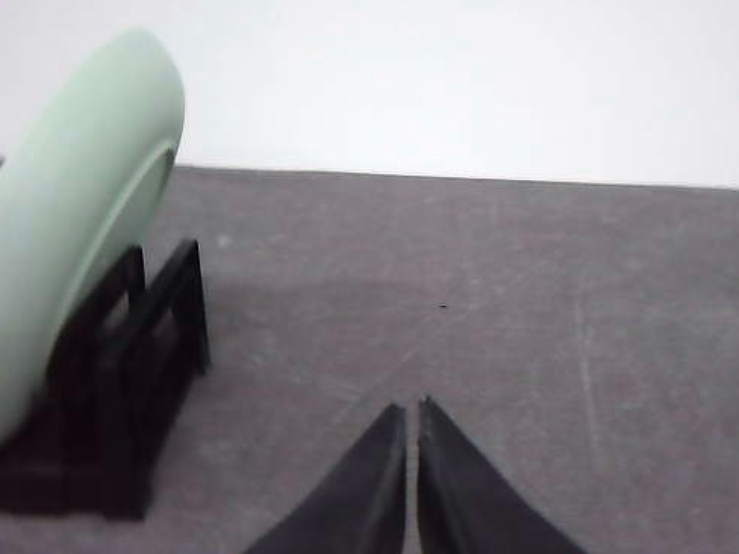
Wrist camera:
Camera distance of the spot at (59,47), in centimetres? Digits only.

69.0

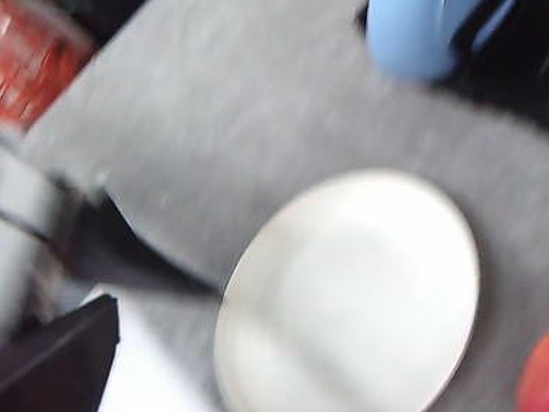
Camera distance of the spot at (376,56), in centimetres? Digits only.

43.5

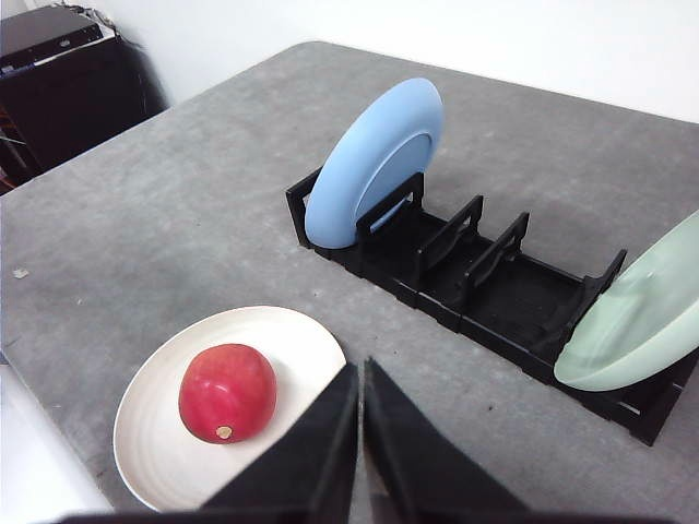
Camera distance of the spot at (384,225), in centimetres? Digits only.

54.5

